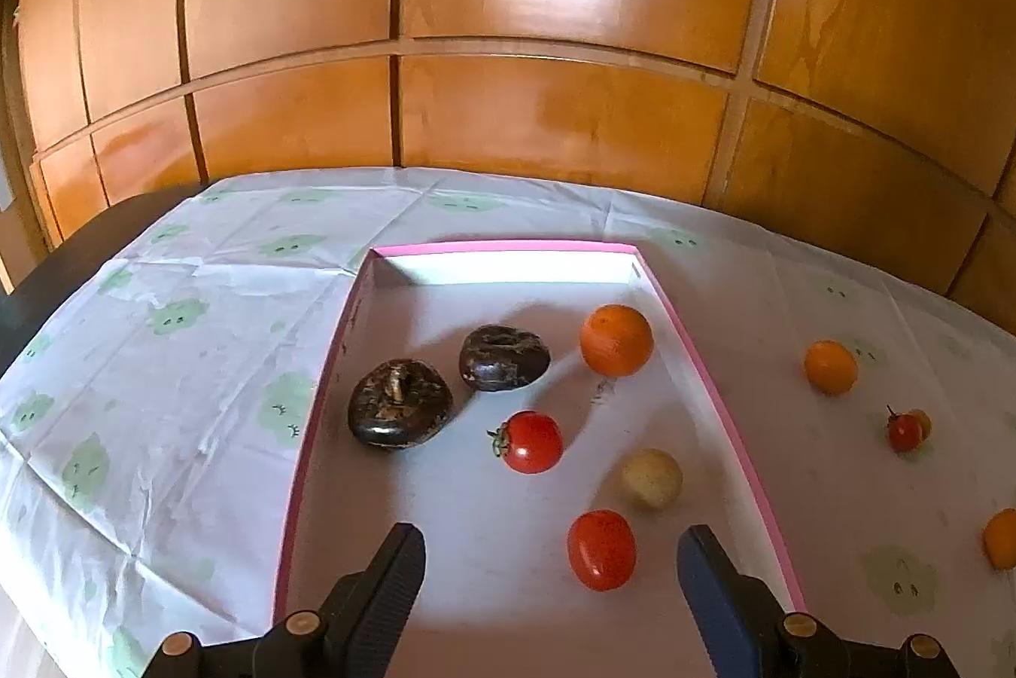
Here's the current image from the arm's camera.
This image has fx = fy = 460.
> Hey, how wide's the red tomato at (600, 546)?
0.025 m
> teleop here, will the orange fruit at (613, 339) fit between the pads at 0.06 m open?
yes
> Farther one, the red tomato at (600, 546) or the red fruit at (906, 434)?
the red fruit
